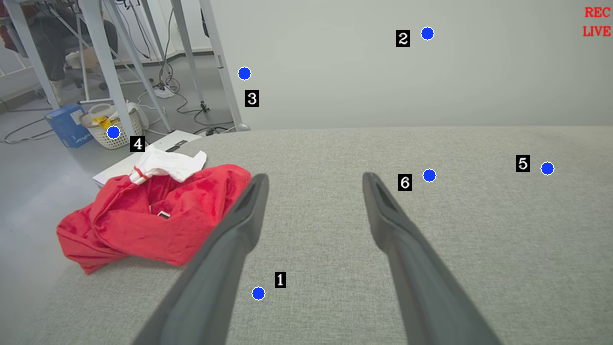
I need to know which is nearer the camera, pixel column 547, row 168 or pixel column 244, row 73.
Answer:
pixel column 547, row 168
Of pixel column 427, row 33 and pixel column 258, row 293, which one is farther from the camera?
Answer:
pixel column 427, row 33
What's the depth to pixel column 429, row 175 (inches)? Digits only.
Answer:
11.8
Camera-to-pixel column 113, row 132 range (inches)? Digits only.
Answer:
41.3
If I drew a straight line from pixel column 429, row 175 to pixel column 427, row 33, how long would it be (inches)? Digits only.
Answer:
14.5
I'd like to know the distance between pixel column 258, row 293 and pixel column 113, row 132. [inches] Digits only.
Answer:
48.1
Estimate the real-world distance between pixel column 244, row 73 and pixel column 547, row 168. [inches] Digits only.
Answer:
24.9
